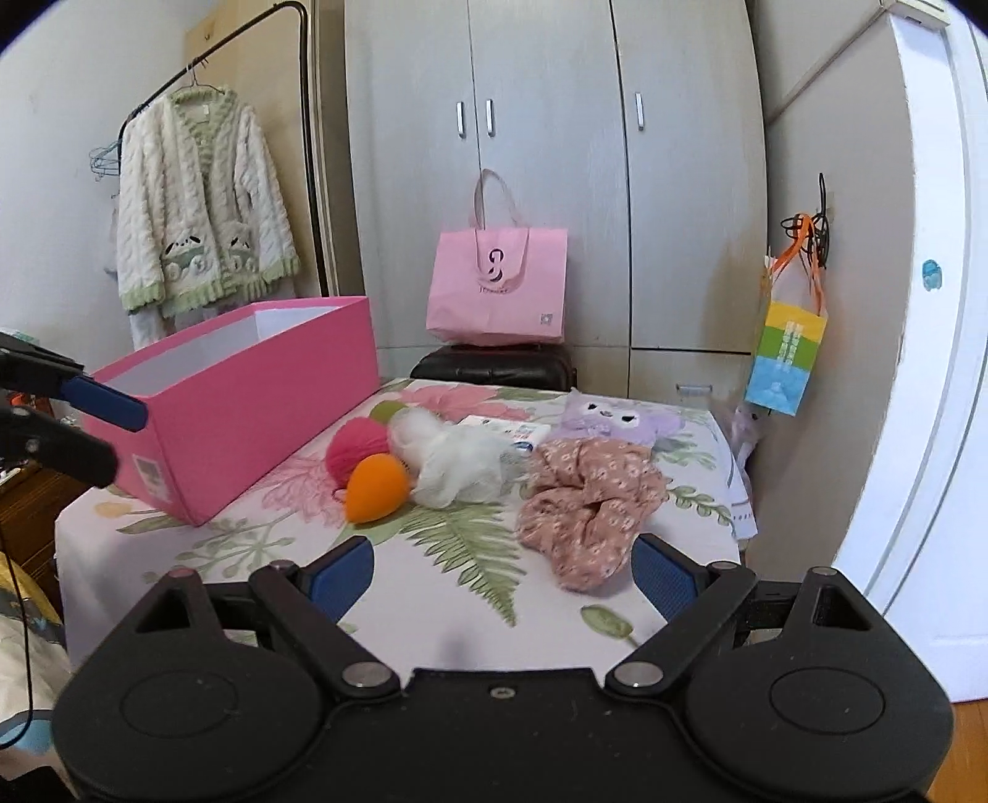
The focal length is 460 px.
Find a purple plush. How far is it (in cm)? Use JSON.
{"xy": [612, 420], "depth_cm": 34.1}
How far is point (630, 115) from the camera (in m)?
0.848
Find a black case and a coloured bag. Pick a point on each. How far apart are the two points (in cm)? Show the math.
Black case: pixel (494, 368), depth ≈ 98.2 cm
Coloured bag: pixel (785, 353), depth ≈ 63.3 cm
Gap across the image ≈ 47.3 cm
Depth gap = 98.2 - 63.3 = 34.9 cm
Straight-line distance = sqrt(gap across the image^2 + depth gap^2) = sqrt(47.3^2 + 34.9^2) = 58.8 cm
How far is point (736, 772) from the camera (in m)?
0.034
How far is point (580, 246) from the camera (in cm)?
102.3
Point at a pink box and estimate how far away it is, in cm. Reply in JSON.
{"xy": [247, 414], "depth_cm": 33.2}
